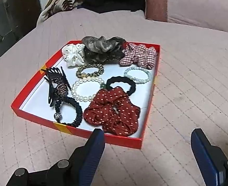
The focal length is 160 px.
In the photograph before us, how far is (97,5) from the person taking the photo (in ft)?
2.307

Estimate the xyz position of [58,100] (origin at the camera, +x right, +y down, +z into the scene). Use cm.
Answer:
(-10.0, 1.4, 27.4)

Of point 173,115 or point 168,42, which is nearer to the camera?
point 173,115

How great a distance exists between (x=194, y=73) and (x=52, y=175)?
34.6 centimetres

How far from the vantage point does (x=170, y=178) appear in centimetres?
18.1

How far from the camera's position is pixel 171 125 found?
0.243 meters

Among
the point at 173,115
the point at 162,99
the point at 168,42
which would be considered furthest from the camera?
the point at 168,42

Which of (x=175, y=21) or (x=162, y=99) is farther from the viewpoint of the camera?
(x=175, y=21)

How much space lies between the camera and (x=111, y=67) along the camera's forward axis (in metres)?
0.368

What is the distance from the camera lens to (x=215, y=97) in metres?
0.271

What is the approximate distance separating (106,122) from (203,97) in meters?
0.189

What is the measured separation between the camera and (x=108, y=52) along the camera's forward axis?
13.20 inches

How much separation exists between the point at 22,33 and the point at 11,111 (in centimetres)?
93.4

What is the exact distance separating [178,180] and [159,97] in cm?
16.0

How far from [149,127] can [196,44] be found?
328 millimetres

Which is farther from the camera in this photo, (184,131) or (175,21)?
(175,21)

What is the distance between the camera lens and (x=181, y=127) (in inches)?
9.28

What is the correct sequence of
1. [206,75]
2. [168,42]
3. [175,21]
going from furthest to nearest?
[175,21] > [168,42] > [206,75]

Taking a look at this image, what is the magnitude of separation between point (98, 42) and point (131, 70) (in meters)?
0.095

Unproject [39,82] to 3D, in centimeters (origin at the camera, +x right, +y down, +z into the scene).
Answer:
(-17.9, -2.3, 35.5)

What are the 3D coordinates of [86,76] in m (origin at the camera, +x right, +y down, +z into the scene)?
(-0.059, -0.034, 0.338)

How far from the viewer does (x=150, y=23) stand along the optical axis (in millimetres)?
576

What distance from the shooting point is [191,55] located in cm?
38.5
